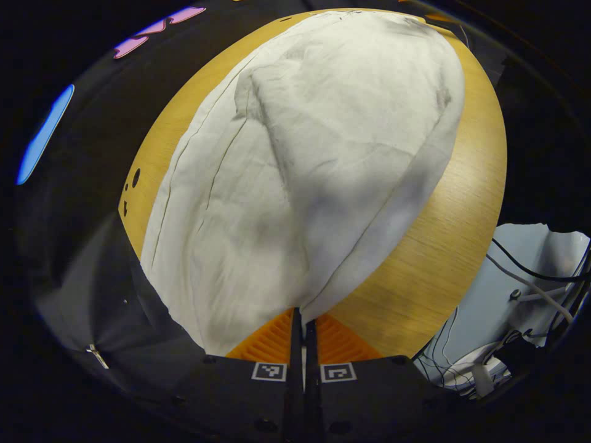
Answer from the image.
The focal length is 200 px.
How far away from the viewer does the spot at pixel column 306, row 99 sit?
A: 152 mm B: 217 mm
A
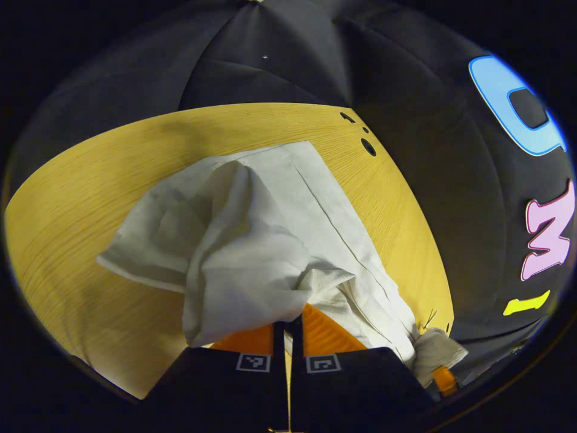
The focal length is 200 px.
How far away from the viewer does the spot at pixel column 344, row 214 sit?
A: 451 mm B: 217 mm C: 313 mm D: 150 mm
B
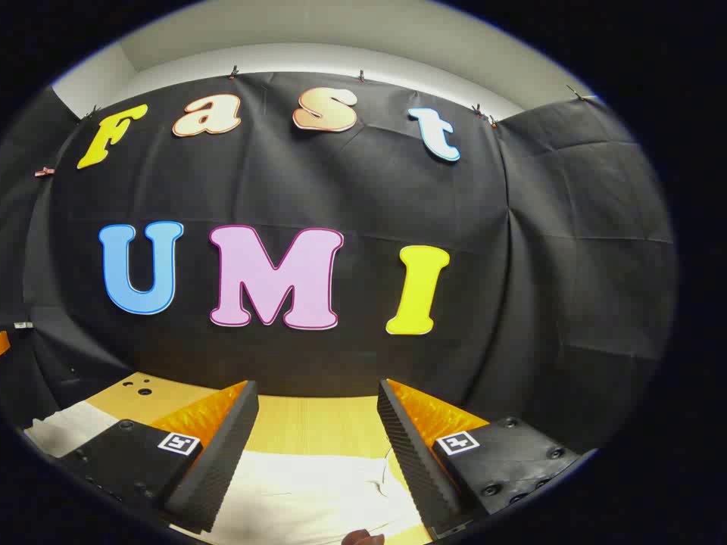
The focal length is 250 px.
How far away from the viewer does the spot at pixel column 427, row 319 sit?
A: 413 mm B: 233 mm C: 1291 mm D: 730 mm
D
